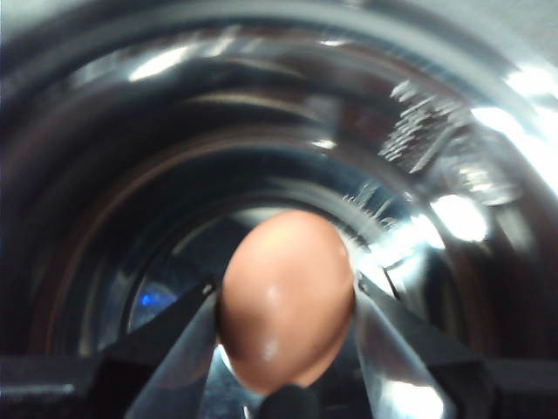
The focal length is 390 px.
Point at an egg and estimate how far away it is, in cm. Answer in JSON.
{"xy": [288, 297], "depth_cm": 10.3}
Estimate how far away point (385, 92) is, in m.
0.154
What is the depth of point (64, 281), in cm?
17.3
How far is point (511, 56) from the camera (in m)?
0.125
